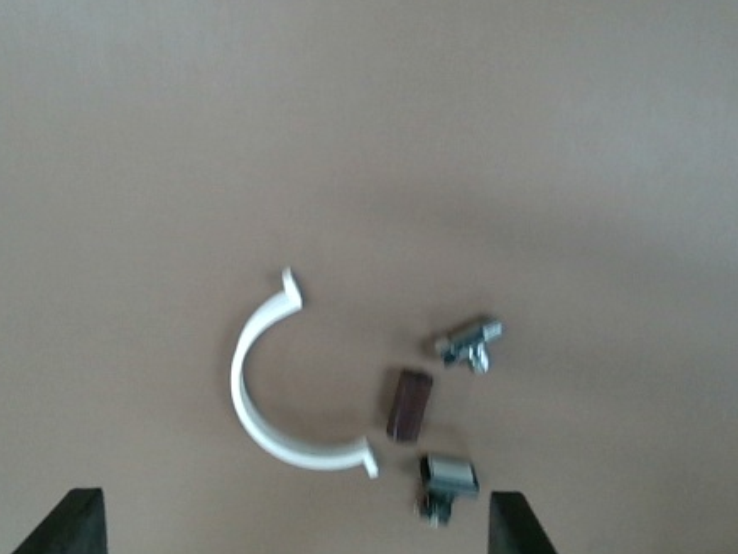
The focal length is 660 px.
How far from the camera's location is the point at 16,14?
0.480m

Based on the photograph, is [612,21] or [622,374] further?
[622,374]

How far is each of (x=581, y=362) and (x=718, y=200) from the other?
7.07 inches

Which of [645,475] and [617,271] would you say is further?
[645,475]

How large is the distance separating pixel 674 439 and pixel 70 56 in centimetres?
62.6

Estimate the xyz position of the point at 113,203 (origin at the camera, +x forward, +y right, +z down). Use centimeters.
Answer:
(52.4, -20.8, -6.0)

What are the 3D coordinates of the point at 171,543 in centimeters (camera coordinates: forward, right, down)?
(61.3, -18.9, 25.4)

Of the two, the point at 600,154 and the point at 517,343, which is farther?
the point at 517,343

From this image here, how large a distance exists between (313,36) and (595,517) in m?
0.516

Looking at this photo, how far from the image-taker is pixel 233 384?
55.5 cm

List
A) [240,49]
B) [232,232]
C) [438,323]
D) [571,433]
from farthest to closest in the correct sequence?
[571,433]
[438,323]
[232,232]
[240,49]

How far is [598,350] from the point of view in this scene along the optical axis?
596 millimetres

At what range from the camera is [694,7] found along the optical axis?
20.62 inches

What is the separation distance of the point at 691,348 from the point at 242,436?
415 mm

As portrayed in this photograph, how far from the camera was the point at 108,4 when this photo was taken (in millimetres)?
484

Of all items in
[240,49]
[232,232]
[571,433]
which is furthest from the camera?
[571,433]

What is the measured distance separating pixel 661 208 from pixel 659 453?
9.32 inches

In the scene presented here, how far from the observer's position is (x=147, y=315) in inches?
21.71

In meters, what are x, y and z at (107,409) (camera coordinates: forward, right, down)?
(0.571, -0.234, 0.118)

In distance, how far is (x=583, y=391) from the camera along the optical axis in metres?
0.606

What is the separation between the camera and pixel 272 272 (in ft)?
1.807

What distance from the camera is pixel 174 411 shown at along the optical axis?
57.7 centimetres

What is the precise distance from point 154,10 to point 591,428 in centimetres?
52.0
